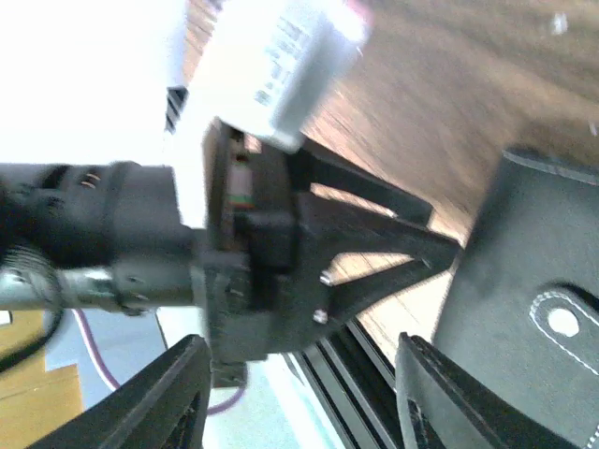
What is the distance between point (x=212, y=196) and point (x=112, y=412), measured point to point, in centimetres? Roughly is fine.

That's roughly 7 cm.

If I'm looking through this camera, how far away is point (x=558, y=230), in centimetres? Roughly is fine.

Somewhere near 14 cm.

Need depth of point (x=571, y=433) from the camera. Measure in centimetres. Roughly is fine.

14 cm.

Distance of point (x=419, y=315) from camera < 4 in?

No.

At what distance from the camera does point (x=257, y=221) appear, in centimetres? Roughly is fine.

I'd estimate 11 cm.

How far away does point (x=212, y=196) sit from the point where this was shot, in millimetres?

120 mm from the camera.

